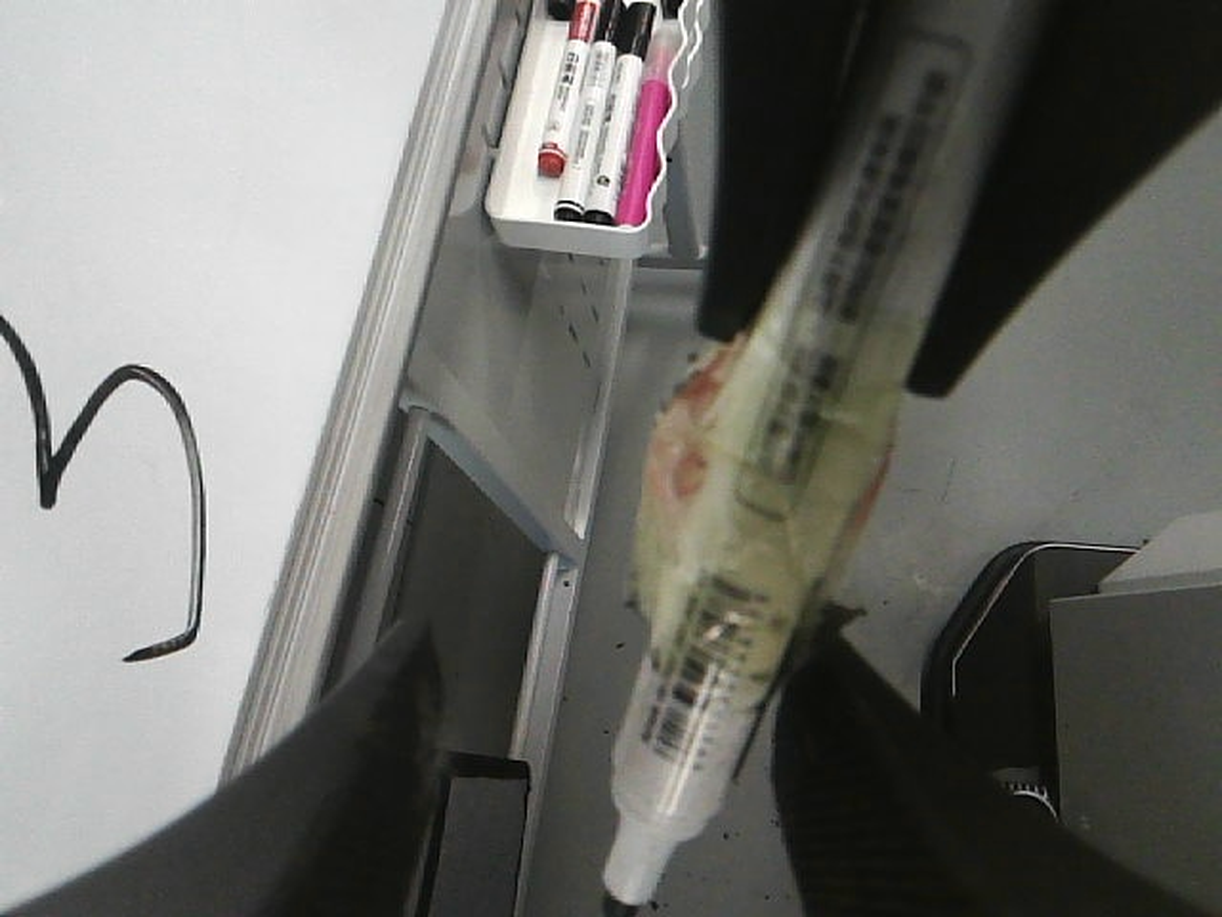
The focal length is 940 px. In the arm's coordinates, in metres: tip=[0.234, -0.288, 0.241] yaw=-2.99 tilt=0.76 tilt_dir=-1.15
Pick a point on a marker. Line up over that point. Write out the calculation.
Marker: pixel (766, 480)
Going straight down, the gripper lands at: (608, 688)
Offset right in the image ≈ 0.022 m
Offset up in the image ≈ 0.017 m
Image right, in the arm's axes = (cos(yaw), sin(yaw)) = (cos(-2.99), sin(-2.99)) = (-0.989, -0.151)
Image up, in the arm's axes = (-sin(yaw), cos(yaw)) = (0.151, -0.989)
Move = offset right × image right + offset up × image up = 0.022 × (-0.989, -0.151) + 0.017 × (0.151, -0.989) = (-0.019, -0.020) m
Goal = tip + move = (0.234, -0.288) + (-0.019, -0.020) = (0.215, -0.308) m
Length of the move = √((-0.019)² + (-0.020)²) = 0.028 m
Lined up before the move (within 0.02 m)? 0.028 ≥ 0.02, so no
